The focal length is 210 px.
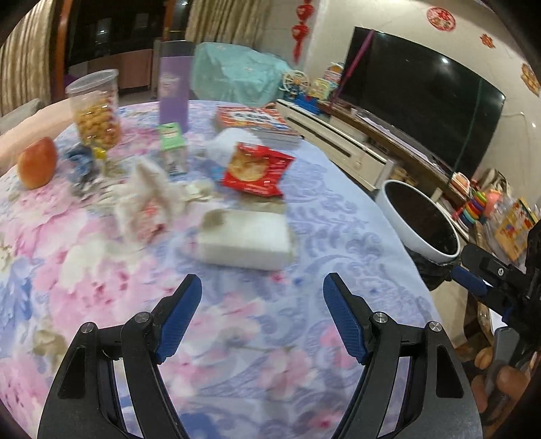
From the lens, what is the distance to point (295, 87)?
159.3 centimetres

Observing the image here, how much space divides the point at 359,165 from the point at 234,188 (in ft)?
4.078

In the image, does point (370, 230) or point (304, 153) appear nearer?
point (370, 230)

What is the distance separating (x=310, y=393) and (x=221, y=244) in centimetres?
14.0

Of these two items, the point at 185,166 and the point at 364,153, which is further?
the point at 364,153

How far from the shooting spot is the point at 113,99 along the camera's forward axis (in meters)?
0.251

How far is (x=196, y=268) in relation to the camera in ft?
0.578

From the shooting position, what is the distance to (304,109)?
1528 millimetres

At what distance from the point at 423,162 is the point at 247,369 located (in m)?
1.314

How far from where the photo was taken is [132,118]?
414 millimetres

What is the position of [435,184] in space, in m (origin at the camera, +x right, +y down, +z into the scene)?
(0.997, -0.214, 0.864)

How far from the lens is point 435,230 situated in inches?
13.04

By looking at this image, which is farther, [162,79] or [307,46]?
[307,46]

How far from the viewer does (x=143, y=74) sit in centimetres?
230.3

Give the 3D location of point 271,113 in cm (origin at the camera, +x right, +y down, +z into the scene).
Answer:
(2.6, -27.6, 47.6)

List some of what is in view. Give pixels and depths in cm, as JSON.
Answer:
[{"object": "table", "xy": [338, 216], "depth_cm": 26.3}]

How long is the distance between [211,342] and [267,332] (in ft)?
0.146

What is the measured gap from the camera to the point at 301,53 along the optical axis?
1.535 m
